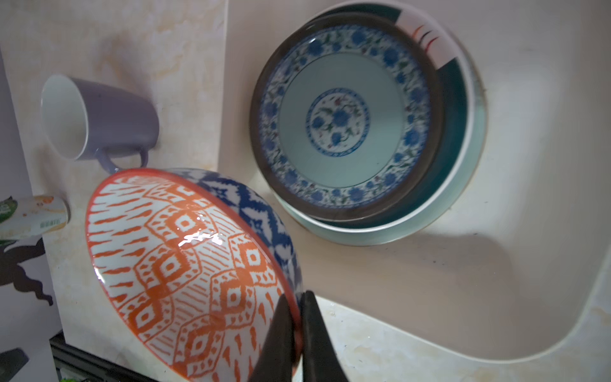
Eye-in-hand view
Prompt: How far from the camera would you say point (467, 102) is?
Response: 15.7 cm

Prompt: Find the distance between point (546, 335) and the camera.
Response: 13.1 cm

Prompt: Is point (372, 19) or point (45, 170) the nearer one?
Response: Point (372, 19)

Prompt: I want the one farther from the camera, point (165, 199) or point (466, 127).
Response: Point (466, 127)

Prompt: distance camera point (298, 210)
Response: 20.2 cm

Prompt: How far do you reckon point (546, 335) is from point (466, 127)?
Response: 13.1 cm

